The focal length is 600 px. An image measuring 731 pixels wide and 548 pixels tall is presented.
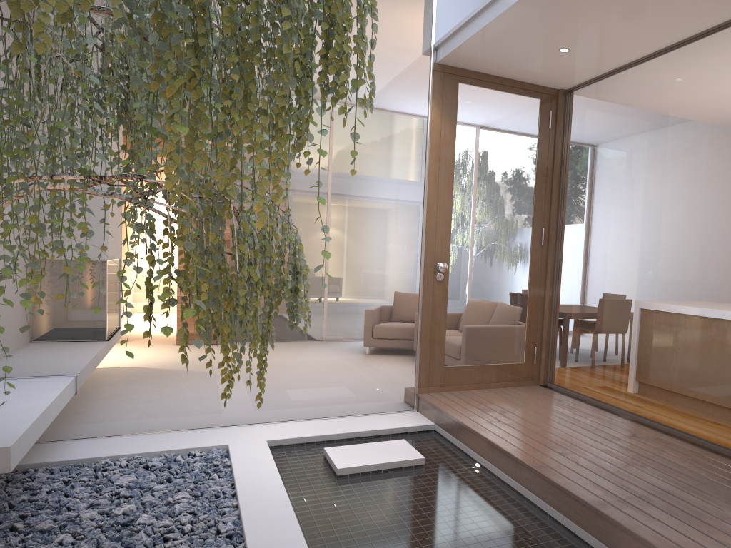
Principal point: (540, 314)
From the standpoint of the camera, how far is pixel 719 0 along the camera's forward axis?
319cm

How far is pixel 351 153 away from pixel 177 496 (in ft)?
7.48

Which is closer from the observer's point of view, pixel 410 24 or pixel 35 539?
pixel 35 539

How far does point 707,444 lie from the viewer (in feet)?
11.6

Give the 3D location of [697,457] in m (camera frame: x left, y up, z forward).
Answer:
(-0.92, -0.79, 3.33)

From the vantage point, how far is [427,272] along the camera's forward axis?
14.9ft

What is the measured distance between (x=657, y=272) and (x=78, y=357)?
11.6 feet

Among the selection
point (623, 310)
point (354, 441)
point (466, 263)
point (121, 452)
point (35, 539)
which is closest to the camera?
point (35, 539)

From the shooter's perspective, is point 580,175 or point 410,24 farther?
point 580,175

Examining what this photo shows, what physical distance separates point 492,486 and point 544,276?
86.6 inches

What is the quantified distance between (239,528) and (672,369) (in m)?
2.52

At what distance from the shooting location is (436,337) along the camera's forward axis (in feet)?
15.2

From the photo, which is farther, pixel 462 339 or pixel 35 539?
pixel 462 339

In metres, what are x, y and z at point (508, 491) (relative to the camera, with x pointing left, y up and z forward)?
(0.12, -0.94, 3.20)

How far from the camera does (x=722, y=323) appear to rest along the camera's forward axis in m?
3.46

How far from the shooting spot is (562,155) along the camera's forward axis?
4.95 metres

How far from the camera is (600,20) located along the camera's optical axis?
3.51 metres

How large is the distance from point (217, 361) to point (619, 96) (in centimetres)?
326

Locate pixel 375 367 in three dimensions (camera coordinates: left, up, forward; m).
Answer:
(1.16, -0.39, 4.42)

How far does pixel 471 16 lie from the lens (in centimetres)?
380

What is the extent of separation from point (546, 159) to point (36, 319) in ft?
11.6

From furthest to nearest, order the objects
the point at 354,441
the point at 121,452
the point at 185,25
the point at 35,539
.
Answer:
1. the point at 354,441
2. the point at 121,452
3. the point at 35,539
4. the point at 185,25

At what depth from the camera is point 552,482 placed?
2.87 meters
